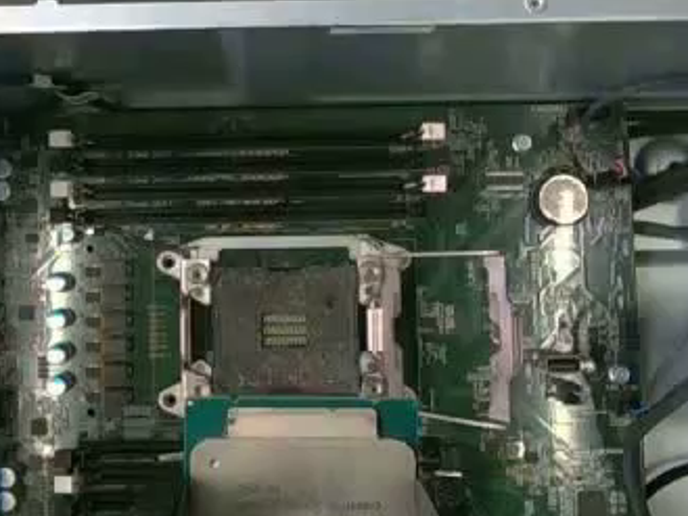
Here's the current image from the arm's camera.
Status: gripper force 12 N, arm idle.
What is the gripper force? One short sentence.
The gripper force is 12 N.
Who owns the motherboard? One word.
Unknown
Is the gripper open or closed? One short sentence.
I can't tell, because no gripper is visible in the photo.
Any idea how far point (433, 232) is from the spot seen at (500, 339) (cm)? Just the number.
5.1
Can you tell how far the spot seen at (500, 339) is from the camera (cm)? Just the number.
34.8
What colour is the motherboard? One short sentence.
The motherboard is green.
